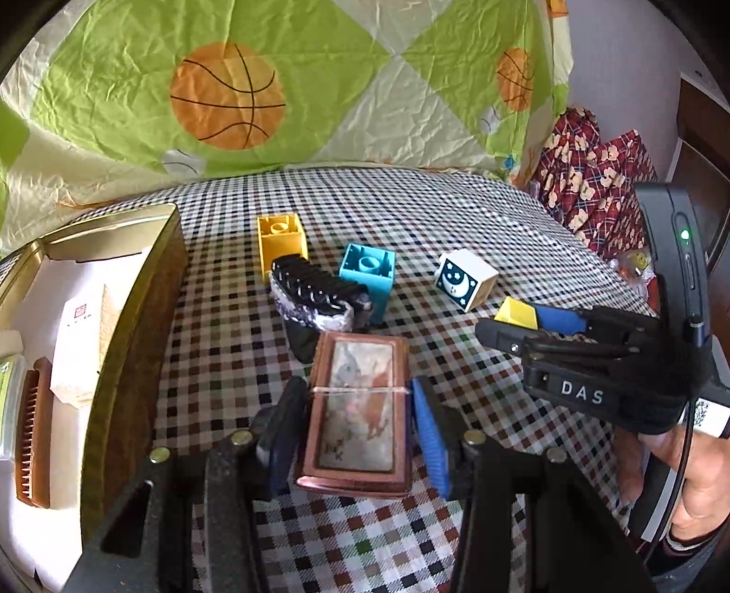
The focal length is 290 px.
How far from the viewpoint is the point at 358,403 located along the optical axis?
0.350 ft

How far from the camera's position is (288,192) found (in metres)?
0.34

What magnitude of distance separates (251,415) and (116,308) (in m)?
0.14

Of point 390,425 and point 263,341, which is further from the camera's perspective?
point 263,341

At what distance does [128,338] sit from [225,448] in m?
0.08

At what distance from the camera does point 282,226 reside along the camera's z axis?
0.20 meters

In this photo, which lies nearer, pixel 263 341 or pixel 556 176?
pixel 263 341

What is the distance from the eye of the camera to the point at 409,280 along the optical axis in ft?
0.78

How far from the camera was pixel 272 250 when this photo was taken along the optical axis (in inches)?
7.22

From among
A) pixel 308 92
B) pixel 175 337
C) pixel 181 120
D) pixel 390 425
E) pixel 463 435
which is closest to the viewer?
pixel 463 435

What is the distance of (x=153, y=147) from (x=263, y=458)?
0.40 metres

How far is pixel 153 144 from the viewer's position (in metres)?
0.26

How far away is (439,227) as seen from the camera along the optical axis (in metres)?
0.32

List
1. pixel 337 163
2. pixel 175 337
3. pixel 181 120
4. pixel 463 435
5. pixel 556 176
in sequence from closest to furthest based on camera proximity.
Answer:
pixel 463 435 < pixel 175 337 < pixel 181 120 < pixel 337 163 < pixel 556 176

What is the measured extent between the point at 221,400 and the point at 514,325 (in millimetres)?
177

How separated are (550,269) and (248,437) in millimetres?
370

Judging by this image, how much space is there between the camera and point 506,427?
5.63 inches

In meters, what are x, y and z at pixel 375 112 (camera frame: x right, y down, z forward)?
(0.019, -0.288, 0.377)

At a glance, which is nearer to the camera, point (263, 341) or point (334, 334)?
point (334, 334)

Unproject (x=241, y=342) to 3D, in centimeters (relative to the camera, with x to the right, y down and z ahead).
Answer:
(-7.6, 2.8, 16.3)

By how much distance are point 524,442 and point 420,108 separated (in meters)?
0.48

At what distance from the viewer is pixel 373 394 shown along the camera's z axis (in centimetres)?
11.0

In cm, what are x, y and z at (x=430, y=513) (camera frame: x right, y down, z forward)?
(3.2, 10.2, 10.3)
